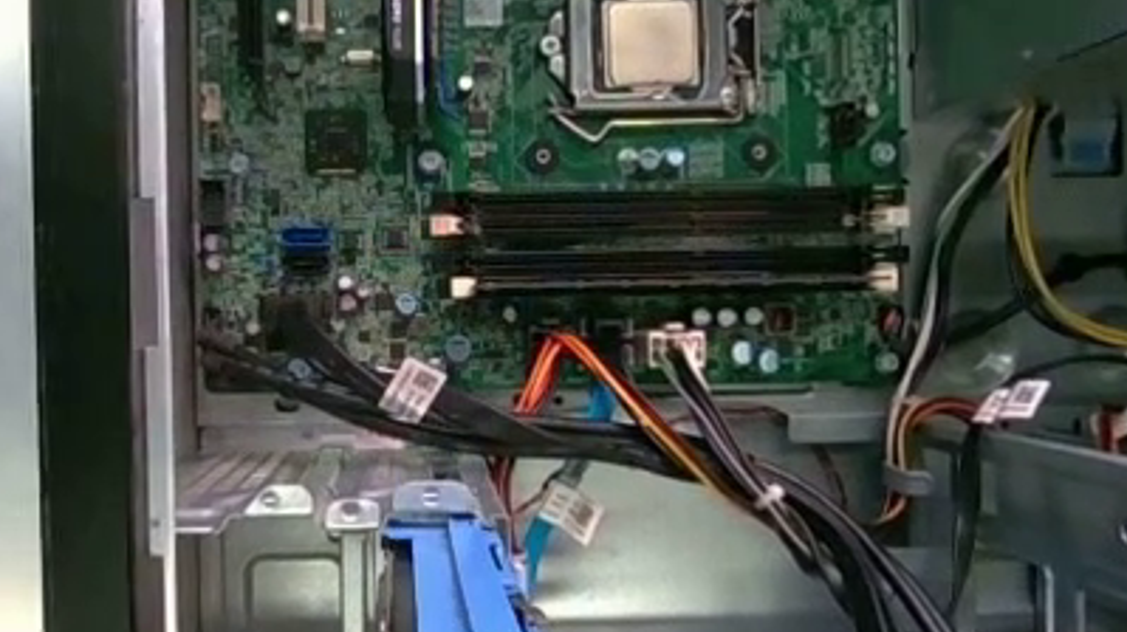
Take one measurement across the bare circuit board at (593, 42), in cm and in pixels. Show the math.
Actual size ≈ 24.2 cm
Opposite edges: (199, 42), (893, 42)
Size in pixels = 893 - 199 = 694 px
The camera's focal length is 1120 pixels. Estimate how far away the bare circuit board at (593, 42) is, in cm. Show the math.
Depth = focal length * actual size / size in pixels = 1120 * 24.2 / 694 = 39.1 cm
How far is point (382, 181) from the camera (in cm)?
38.7
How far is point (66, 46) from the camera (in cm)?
23.0
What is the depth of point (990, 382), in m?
0.40
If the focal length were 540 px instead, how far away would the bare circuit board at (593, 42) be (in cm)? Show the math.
Depth = focal length * actual size / size in pixels = 540 * 24.2 / 694 = 18.8 cm
